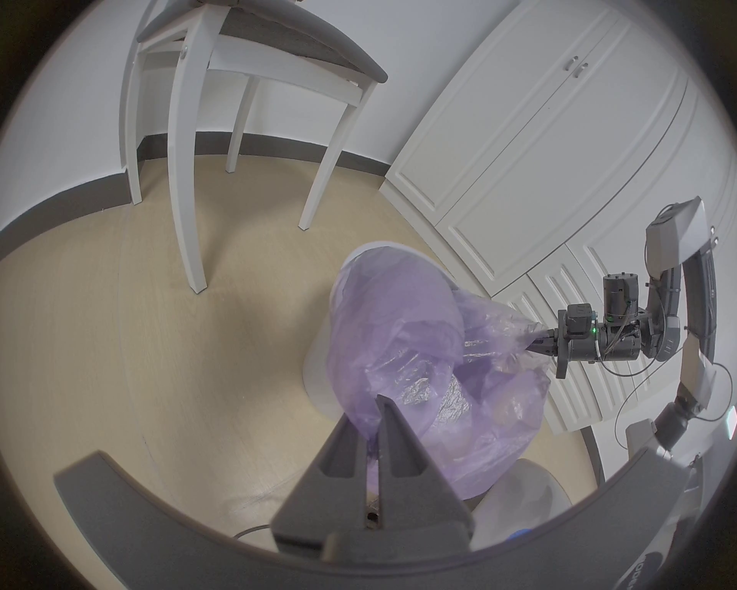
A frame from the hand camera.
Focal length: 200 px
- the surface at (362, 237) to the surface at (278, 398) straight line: 54.9 centimeters
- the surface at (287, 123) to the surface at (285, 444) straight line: 103.6 centimeters
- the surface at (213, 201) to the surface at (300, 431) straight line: 60.5 centimeters
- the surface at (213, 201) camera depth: 43.7 centimeters
